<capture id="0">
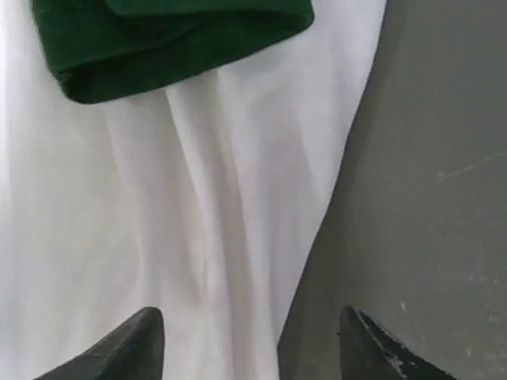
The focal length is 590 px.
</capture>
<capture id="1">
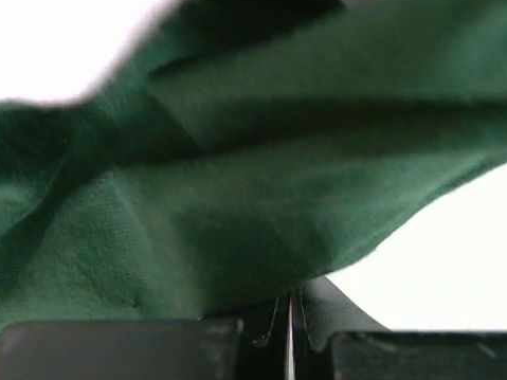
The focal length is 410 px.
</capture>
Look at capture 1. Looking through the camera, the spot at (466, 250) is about 14.9 cm away.
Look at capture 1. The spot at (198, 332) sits 3.4 cm from the camera.
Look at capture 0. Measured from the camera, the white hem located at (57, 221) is 18.5 cm away.
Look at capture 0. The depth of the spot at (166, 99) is 17.1 cm.
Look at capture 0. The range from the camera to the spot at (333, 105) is 17.2 cm.
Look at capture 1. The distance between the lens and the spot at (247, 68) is 8.6 cm.
